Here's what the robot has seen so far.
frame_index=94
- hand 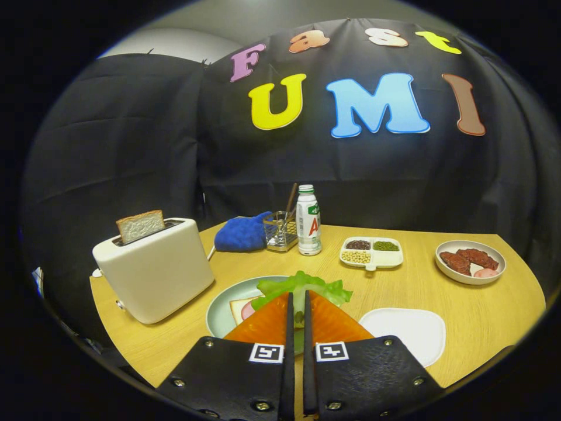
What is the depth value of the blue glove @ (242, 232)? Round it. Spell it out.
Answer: Fifty-six centimetres
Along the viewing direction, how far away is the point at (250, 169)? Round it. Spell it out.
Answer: Eighty-six centimetres
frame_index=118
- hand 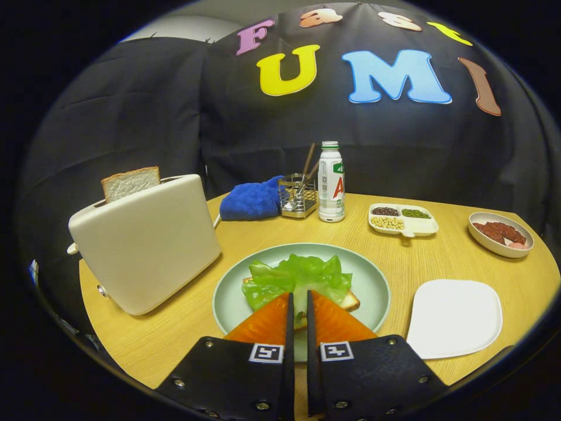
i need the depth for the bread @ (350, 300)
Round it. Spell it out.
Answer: Seventeen centimetres
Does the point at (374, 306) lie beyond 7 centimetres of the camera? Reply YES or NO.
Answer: YES
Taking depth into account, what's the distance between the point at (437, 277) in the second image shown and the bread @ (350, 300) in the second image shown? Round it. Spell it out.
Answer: Fifteen centimetres
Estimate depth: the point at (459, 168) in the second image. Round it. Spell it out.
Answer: Thirty-nine centimetres
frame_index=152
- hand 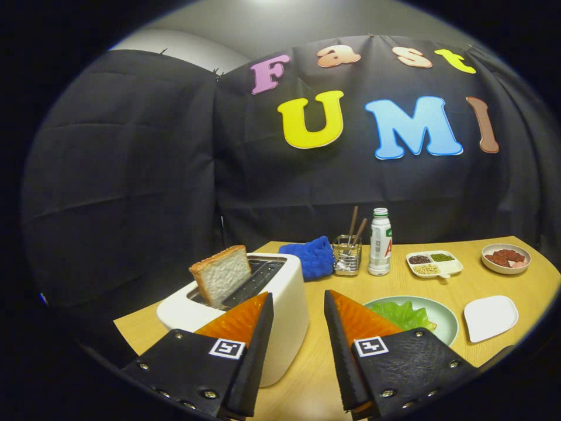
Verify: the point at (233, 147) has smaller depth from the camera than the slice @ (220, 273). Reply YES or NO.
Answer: NO
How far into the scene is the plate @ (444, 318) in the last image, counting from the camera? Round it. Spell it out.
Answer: Eighteen centimetres
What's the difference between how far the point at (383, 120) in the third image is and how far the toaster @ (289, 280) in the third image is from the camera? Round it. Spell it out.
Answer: Thirty-six centimetres
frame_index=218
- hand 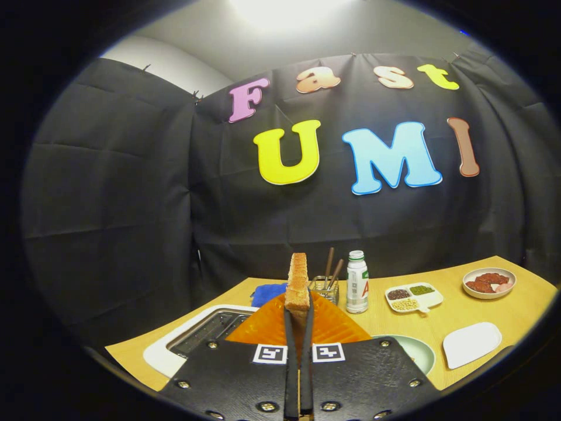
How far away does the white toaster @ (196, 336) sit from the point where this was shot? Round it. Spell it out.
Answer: Nineteen centimetres
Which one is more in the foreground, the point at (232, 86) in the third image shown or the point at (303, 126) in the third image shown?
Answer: The point at (303, 126) in the third image shown
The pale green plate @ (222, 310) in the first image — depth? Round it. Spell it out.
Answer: Twenty-seven centimetres
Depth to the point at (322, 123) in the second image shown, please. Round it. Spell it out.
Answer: Fifty-nine centimetres
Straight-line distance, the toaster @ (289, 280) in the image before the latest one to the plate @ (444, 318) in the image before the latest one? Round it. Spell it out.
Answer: Twenty-nine centimetres
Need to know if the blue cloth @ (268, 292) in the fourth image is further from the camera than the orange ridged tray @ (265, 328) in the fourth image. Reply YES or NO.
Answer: YES
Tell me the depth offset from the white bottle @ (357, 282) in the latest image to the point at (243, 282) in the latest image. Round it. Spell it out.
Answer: Thirty-five centimetres
